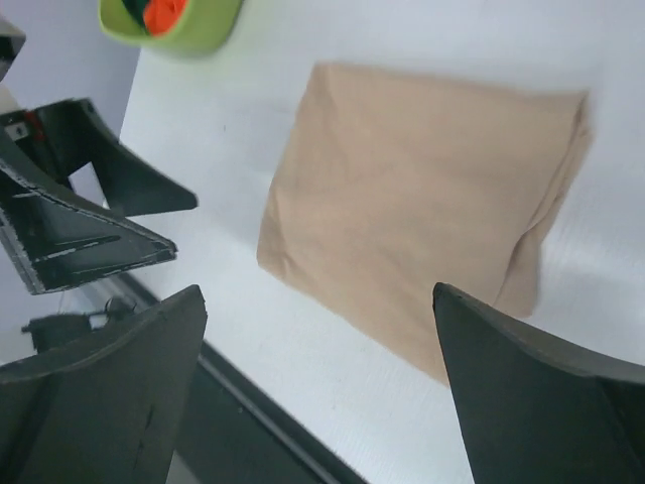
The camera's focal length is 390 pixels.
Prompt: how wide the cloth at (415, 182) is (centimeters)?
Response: 24.9 cm

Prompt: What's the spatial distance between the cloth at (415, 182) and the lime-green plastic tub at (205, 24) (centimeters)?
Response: 34.6 cm

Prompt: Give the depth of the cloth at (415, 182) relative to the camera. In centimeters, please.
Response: 35.1 cm

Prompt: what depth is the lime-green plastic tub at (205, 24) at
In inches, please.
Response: 19.1 in

